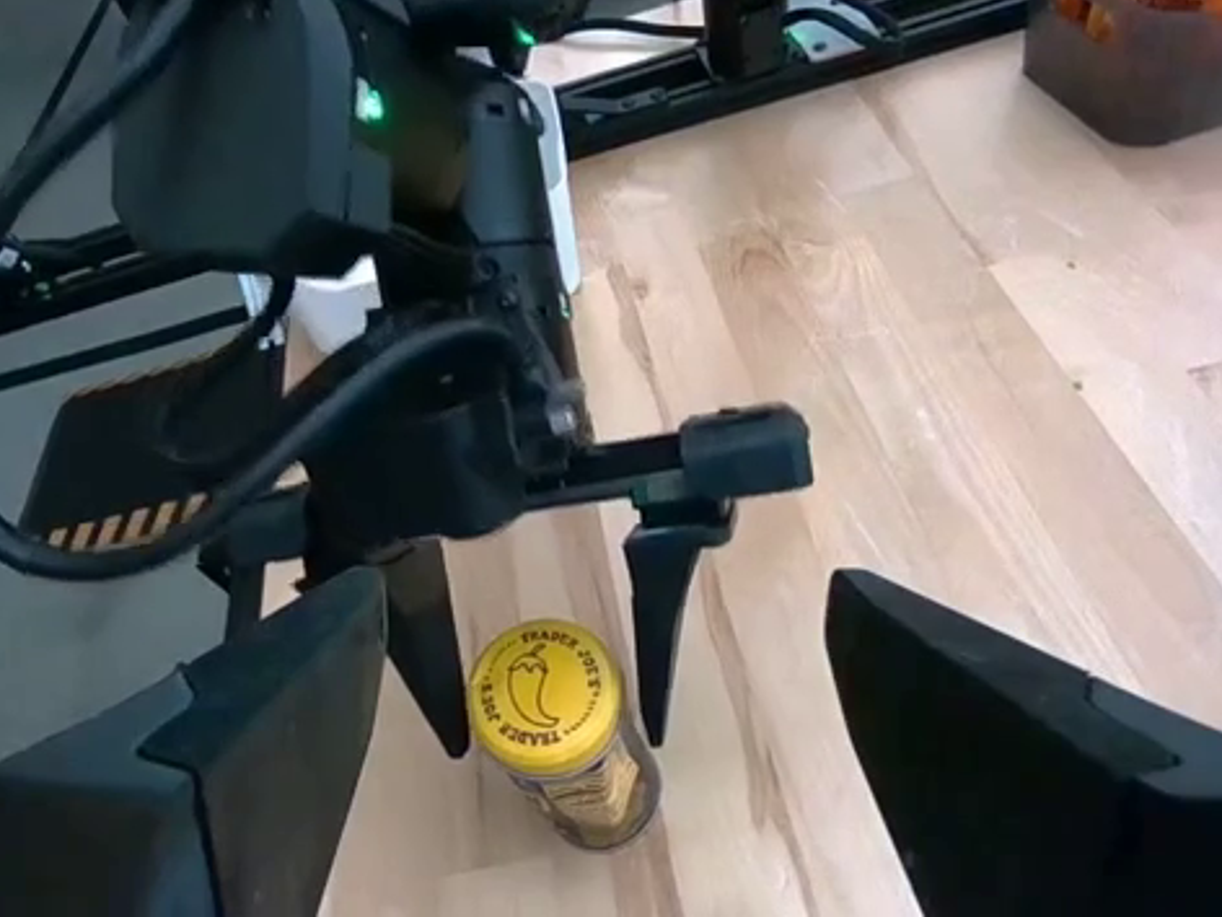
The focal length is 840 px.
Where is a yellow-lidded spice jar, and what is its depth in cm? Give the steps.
Position in the image: (555, 726)
Edge pixels: (500, 762), (628, 712)
Span in pixels = √((628 − 500)² + (762 − 712)²) = 137 px
True span ≈ 4.1 cm
Distance = focal length × true span ÷ span in pixels = 840 × 4.1 ÷ 137 = 25.1 cm
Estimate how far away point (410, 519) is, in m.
0.196
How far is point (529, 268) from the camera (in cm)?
24.1
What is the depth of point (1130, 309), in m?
0.415
